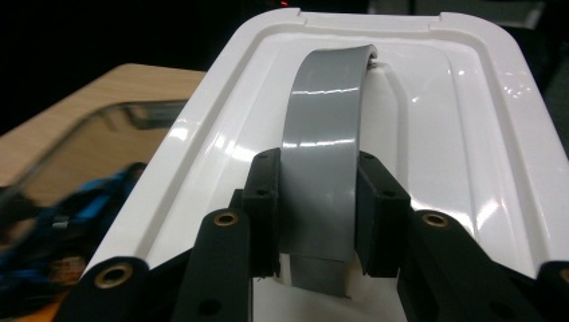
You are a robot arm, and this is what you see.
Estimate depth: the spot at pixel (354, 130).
93 millimeters.
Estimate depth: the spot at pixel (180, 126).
166 millimeters.
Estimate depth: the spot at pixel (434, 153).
144 millimeters.
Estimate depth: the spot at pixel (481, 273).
55 millimeters.
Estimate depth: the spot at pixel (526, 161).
113 millimeters.
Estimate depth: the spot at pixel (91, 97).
581 millimeters.
